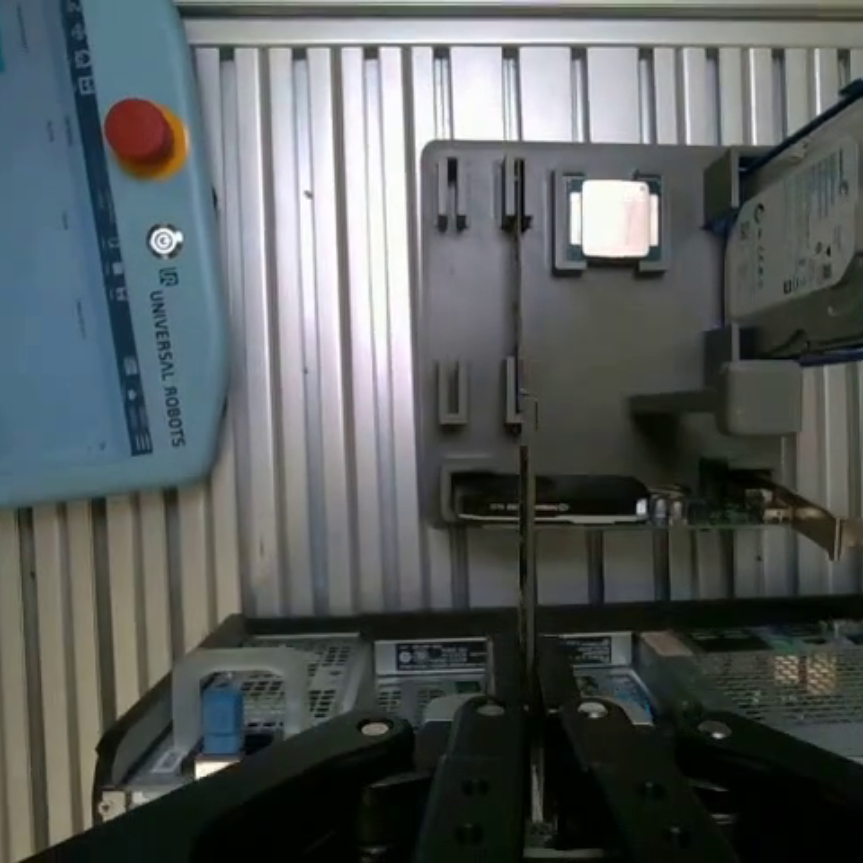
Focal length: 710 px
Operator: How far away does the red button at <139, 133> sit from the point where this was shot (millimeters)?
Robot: 331 mm
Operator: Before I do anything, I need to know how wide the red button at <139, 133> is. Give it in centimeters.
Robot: 3 cm
